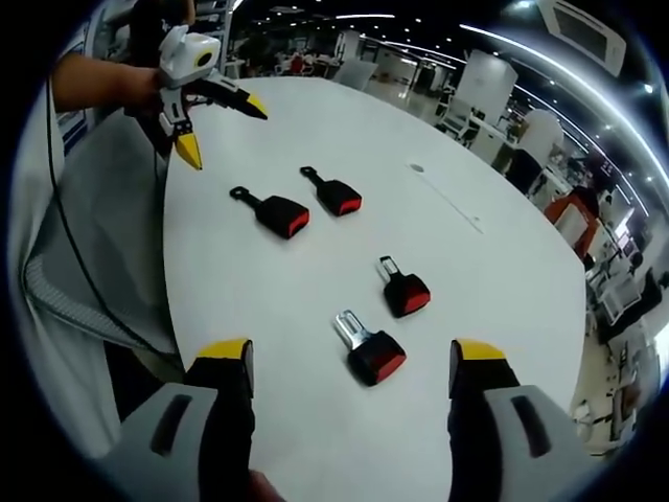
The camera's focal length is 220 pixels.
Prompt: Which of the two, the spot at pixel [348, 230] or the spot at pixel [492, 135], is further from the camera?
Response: the spot at pixel [492, 135]

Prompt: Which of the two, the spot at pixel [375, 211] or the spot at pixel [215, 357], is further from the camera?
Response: the spot at pixel [375, 211]

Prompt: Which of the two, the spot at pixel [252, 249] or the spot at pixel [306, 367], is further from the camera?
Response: the spot at pixel [252, 249]

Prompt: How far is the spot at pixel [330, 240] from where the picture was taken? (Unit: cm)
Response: about 33 centimeters

